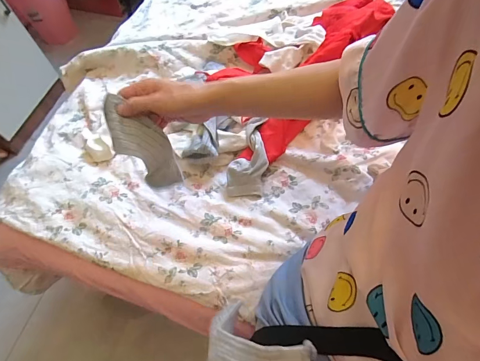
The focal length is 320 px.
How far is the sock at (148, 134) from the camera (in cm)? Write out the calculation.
Endpoints: (103, 101), (182, 179)
Actual span ≈ 14.9 cm
Apparent span = √((182 − 103)² + (179 − 101)²) = 111 px
Depth = focal length × actual span ÷ apparent span = 320 × 14.9 ÷ 111 = 43.0 cm
